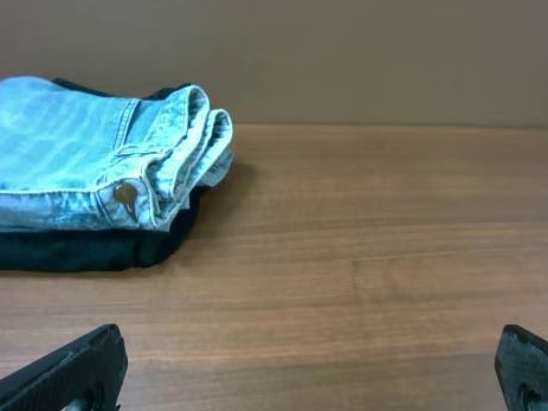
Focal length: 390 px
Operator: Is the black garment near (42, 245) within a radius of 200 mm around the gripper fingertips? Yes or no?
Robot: No.
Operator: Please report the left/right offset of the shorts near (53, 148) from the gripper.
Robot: 264 mm left or so.
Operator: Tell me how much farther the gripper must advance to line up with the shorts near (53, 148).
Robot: Roughly 301 mm.
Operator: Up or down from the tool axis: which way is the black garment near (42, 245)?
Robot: It's down.
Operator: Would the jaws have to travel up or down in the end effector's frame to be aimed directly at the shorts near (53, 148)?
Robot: Go down.
